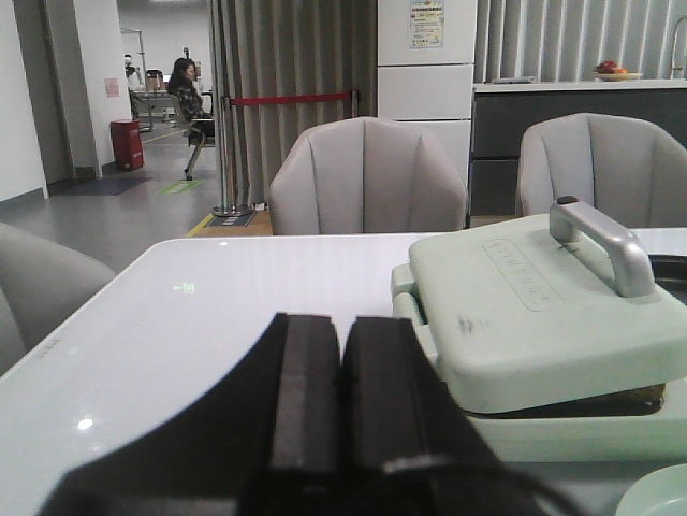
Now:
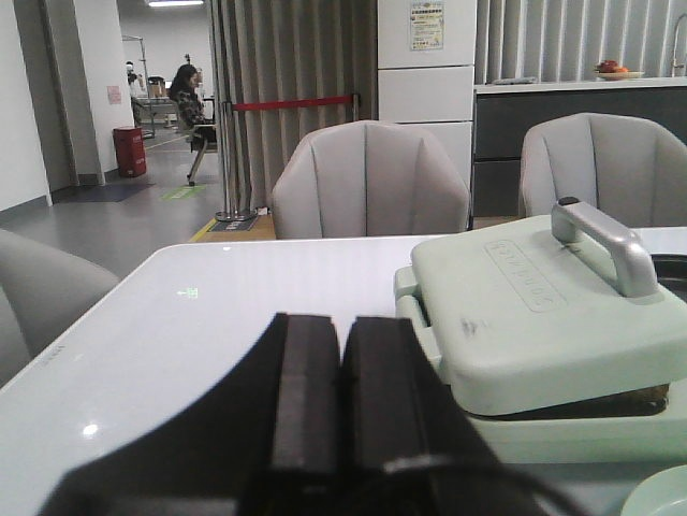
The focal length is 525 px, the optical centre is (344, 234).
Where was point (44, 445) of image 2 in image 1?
[38, 438]
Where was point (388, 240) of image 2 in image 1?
[385, 237]
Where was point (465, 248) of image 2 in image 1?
[462, 247]
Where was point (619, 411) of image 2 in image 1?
[616, 410]
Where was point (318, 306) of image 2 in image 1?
[315, 304]
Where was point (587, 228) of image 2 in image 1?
[585, 228]
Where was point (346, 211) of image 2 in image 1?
[343, 207]
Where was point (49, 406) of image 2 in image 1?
[44, 400]
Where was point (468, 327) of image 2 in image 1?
[465, 325]
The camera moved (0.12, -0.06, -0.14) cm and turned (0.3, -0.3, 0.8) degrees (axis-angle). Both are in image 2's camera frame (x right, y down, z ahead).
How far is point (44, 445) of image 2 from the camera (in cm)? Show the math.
In image 1: (38, 438)
Lens distortion: small
Without the rotation = (38, 438) rotated by (-0.3, 0.3, -0.8) degrees = (44, 445)
Disparity in x = 44 - 44 = 0 px, too small to triangulate
Depth by eye: about 43.2 cm
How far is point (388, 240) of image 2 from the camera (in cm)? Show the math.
In image 1: (385, 237)
Lens distortion: small
Without the rotation = (385, 237) rotated by (-0.3, 0.3, -0.8) degrees = (388, 239)
Disparity in y = 239 - 240 = -1 px, too small to triangulate
Depth by eye: about 92.2 cm
